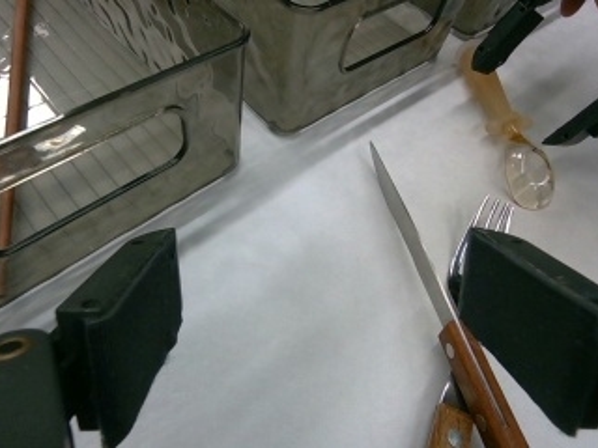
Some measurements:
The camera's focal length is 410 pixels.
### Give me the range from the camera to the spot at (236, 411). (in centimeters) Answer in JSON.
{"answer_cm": 15.2}

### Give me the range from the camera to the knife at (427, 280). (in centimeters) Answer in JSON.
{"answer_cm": 19.0}

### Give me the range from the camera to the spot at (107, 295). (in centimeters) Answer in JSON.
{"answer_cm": 6.7}

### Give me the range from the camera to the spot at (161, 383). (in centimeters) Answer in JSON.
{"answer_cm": 15.3}

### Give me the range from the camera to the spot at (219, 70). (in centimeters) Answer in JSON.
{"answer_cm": 15.0}

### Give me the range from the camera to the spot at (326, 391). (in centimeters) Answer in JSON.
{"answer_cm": 16.1}

